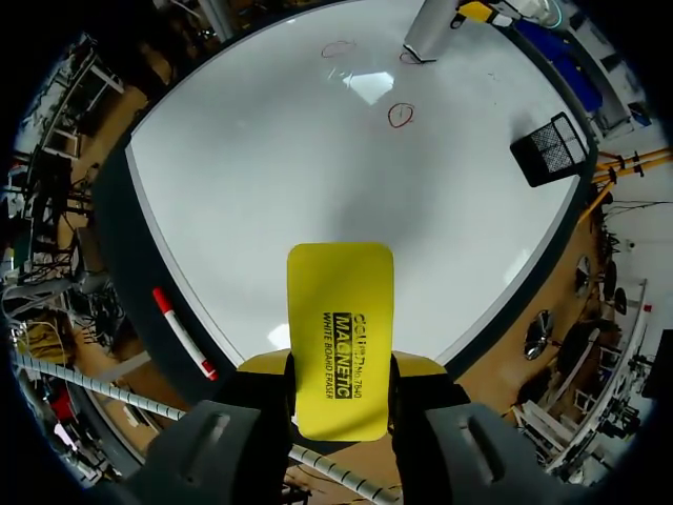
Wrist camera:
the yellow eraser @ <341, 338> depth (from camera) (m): 0.090
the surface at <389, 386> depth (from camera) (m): 0.090
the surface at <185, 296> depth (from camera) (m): 0.220
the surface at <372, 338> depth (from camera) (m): 0.091
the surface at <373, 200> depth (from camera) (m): 0.223
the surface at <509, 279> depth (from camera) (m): 0.229
